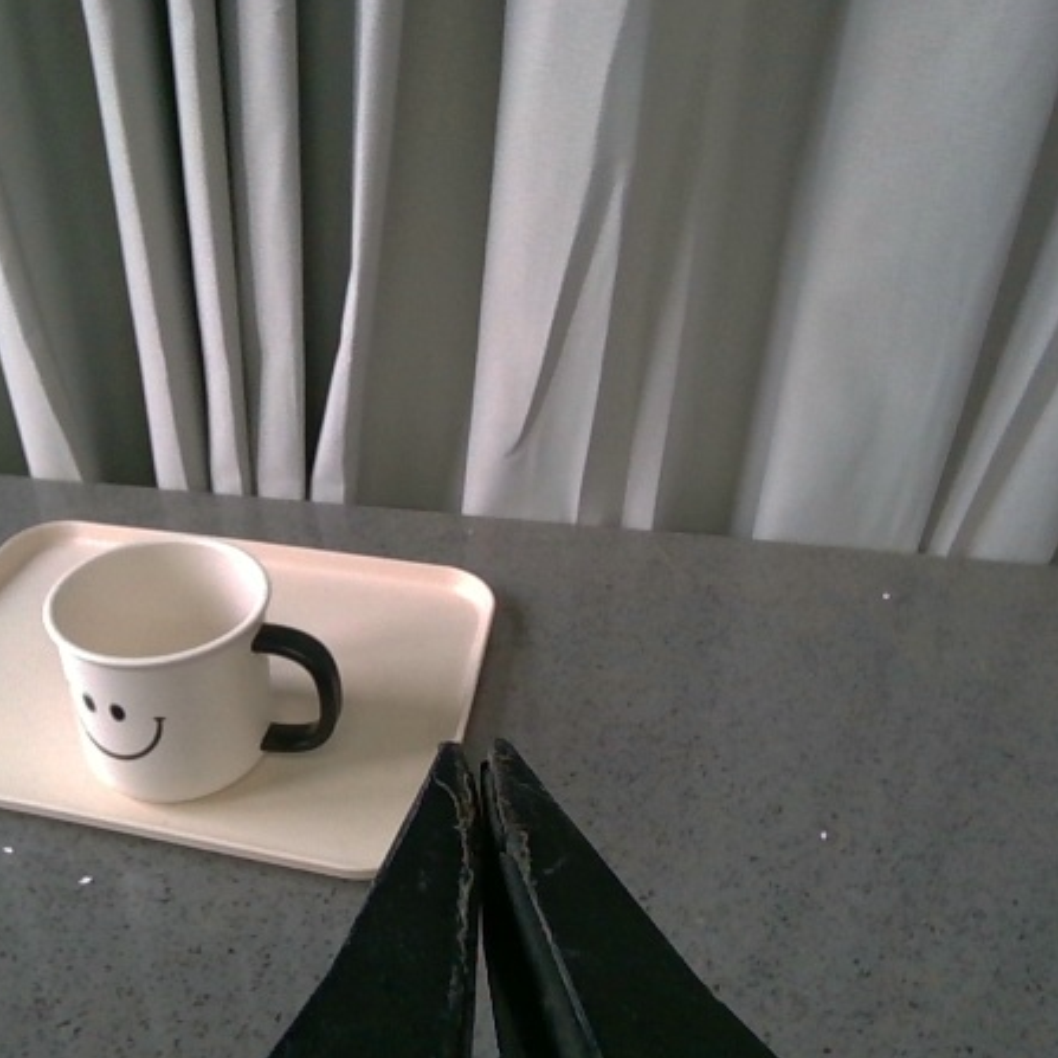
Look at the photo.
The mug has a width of 3.8 inches.
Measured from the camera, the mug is 17.8 inches away.
